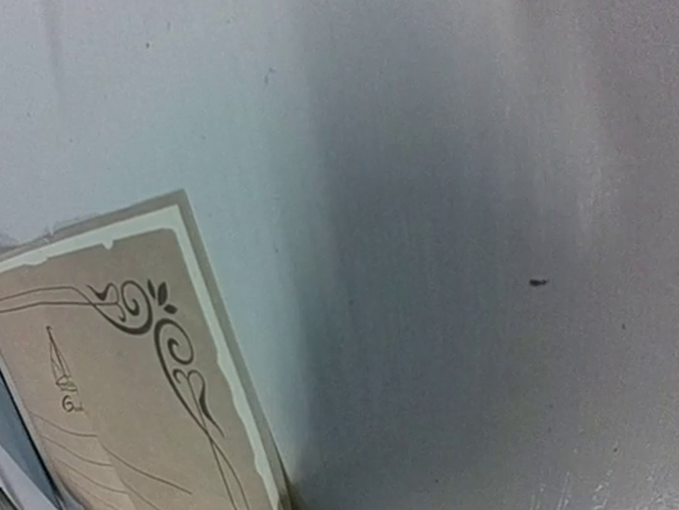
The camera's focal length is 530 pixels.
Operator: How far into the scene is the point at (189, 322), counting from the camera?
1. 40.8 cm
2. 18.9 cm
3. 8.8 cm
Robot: 3
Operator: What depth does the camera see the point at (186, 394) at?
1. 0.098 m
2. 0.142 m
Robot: 1
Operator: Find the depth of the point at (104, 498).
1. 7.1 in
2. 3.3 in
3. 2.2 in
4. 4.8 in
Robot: 1
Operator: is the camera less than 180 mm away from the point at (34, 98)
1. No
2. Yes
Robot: 2
